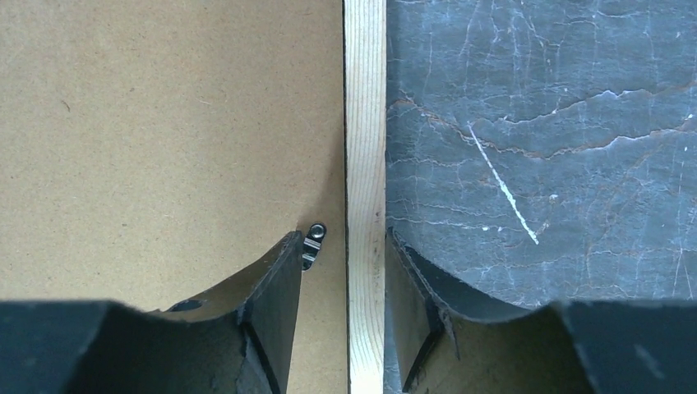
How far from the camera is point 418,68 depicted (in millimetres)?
150

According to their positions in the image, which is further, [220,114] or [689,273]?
[689,273]

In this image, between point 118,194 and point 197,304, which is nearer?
point 197,304

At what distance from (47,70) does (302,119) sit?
0.105 metres

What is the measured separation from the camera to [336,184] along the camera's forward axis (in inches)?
6.25

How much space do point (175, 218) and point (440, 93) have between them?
0.129 metres

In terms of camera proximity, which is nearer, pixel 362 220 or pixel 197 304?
pixel 197 304

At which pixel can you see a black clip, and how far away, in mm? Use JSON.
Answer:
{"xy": [312, 245], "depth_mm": 163}

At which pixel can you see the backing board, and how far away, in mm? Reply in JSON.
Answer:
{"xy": [164, 123], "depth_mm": 148}

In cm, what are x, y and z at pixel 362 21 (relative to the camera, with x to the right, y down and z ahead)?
(0.6, -7.1, 14.1)

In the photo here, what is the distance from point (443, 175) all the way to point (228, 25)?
110mm

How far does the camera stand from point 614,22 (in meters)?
0.149

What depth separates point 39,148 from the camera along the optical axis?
150 millimetres

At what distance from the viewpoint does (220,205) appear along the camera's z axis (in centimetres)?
15.8

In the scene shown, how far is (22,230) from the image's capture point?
0.516 feet

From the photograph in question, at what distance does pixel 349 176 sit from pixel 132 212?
98 millimetres

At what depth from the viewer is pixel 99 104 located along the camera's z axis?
0.146 m

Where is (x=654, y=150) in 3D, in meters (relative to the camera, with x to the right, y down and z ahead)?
(0.143, -0.022, 0.163)

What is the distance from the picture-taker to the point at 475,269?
0.173m
